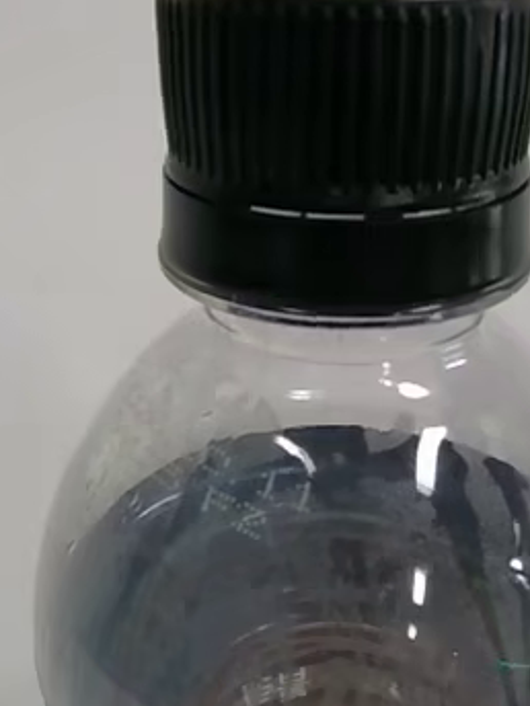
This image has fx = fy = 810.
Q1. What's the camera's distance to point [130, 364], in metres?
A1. 0.344 metres.

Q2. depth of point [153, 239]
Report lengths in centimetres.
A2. 33.6 centimetres.

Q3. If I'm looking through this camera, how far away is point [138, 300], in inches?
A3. 13.4 inches.

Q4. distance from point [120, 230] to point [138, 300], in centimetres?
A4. 2.8 centimetres.

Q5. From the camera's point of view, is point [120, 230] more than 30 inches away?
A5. No.

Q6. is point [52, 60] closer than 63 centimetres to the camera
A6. Yes.

